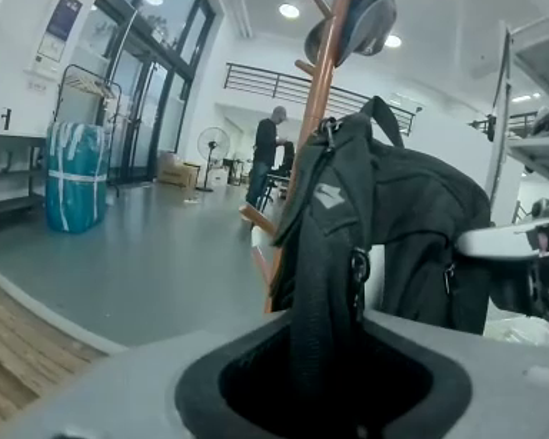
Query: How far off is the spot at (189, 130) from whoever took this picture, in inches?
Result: Approximately 202.5 inches.
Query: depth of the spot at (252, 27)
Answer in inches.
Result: Close to 208.8 inches.
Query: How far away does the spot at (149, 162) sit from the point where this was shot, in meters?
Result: I'd say 4.276 meters.
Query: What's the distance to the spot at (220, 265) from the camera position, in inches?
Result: Roughly 71.6 inches.
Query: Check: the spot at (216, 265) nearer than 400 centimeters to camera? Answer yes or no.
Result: Yes
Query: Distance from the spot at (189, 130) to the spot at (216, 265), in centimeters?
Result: About 452.9 centimeters.
